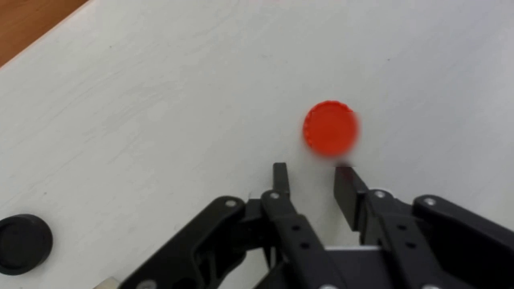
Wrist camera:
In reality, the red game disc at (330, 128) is 3.2 cm wide.
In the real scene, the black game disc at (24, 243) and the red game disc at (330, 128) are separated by 17.9 cm, point to point.
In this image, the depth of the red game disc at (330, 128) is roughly 17.1 cm.
